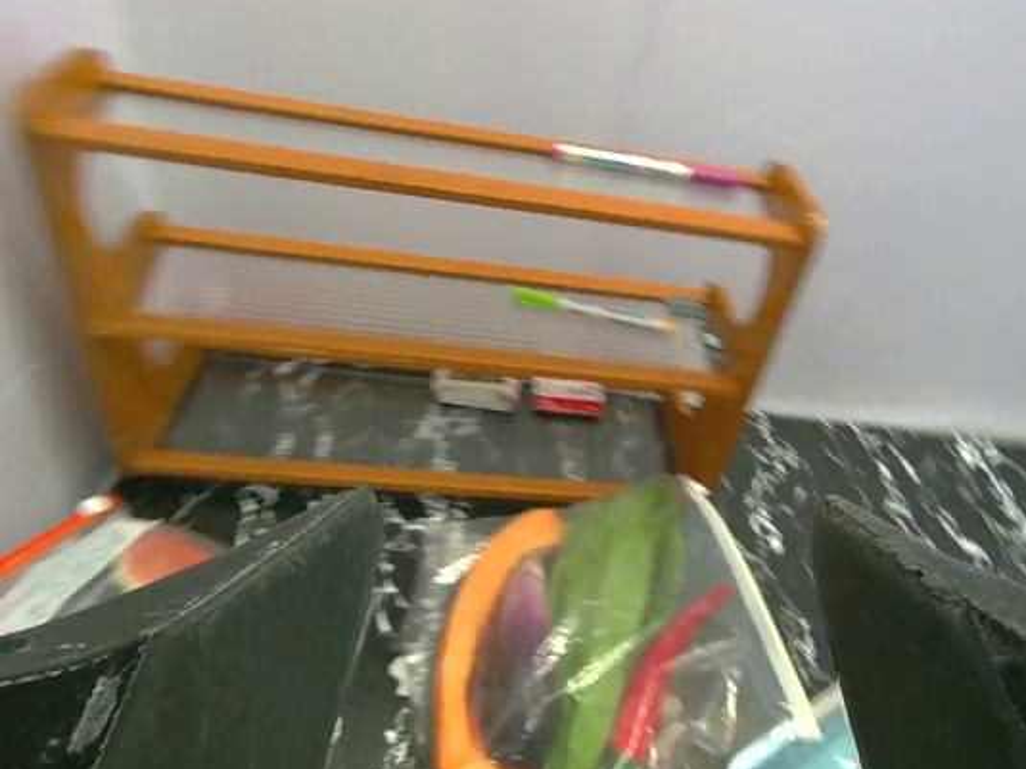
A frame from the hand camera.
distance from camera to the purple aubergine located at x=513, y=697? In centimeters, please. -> About 47.1 centimeters.
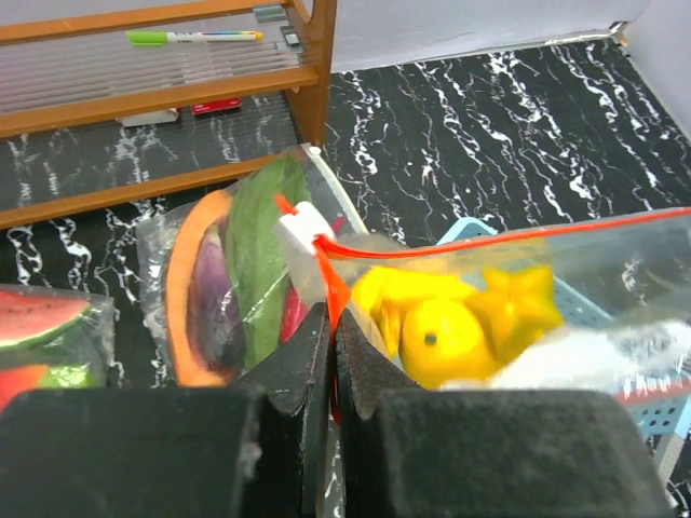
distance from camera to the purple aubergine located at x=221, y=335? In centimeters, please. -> About 42.3 centimeters.
